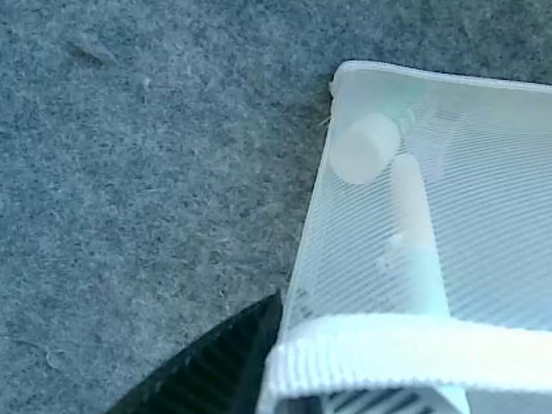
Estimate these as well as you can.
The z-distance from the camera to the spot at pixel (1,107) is 0.27 meters.
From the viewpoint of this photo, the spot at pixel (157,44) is 0.27 meters away.
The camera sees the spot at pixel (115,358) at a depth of 0.27 meters.
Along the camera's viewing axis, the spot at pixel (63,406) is 0.27 meters out.
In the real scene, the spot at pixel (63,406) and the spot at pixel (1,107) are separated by 0.14 meters, point to point.
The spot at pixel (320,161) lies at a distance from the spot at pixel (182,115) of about 0.07 meters.
